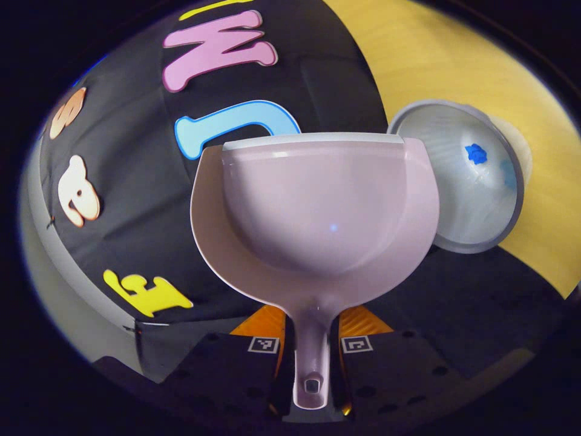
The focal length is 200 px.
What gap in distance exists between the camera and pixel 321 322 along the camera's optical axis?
102mm

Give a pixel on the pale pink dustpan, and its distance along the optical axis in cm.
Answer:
(316, 218), 15.5 cm

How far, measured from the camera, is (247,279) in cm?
13.2

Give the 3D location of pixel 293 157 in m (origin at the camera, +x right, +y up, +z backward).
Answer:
(0.002, 0.058, -0.154)

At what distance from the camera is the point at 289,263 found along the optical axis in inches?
6.10

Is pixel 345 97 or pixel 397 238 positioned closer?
pixel 397 238

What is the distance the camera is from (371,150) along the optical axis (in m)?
0.142

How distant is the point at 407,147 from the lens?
0.447 feet

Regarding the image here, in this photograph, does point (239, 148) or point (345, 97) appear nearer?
point (239, 148)

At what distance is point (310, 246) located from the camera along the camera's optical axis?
15.4 centimetres

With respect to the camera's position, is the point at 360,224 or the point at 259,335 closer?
the point at 259,335

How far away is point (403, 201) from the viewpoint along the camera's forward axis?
0.467 feet

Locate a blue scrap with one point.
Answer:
(475, 154)

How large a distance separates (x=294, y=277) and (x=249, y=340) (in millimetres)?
78

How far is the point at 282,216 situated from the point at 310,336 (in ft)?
0.346

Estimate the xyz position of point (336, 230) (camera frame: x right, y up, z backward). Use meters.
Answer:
(0.037, -0.011, -0.152)

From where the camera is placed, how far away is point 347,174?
0.149m

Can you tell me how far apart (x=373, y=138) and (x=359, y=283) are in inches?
5.15

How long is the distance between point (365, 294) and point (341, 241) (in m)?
0.055
